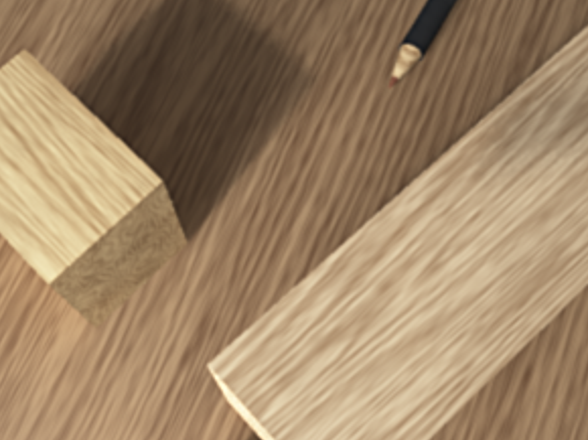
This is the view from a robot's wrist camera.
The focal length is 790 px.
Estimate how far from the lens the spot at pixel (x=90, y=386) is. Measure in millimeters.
330
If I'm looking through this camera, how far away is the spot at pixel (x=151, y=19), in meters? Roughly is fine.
0.39
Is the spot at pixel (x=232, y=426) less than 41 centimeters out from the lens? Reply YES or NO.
YES.
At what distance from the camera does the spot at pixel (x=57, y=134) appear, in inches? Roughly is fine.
12
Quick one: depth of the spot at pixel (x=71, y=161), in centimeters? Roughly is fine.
29
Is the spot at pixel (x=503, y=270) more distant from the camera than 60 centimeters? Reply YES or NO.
NO.
